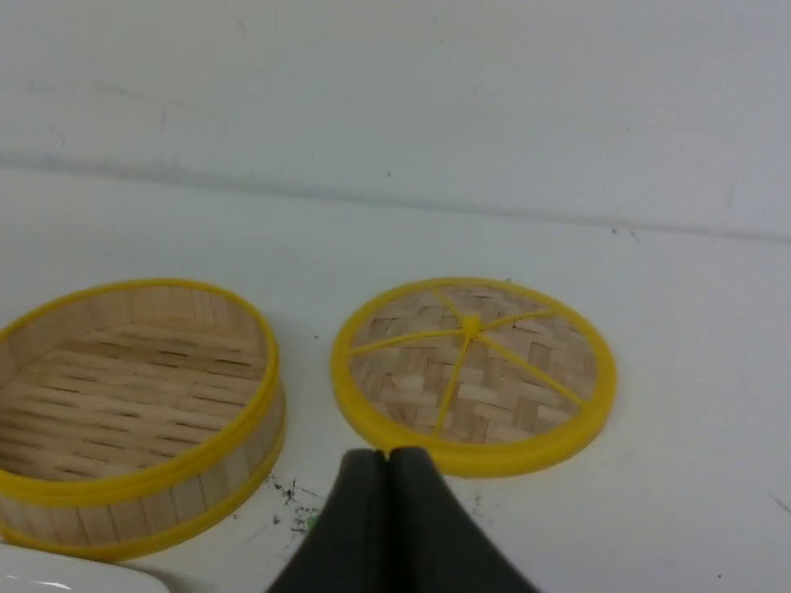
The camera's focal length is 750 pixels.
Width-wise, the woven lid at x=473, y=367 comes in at 0.21 metres.
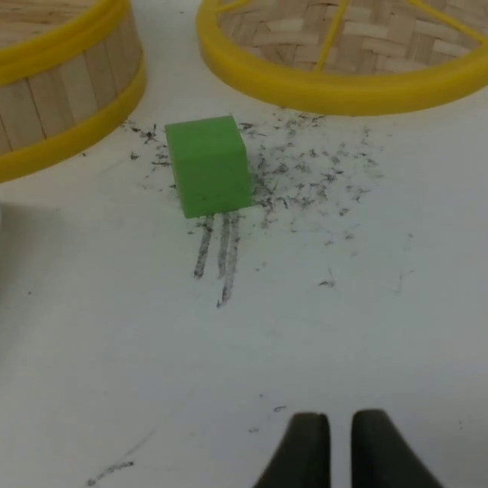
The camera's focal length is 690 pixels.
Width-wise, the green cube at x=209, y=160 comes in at 0.03 metres.
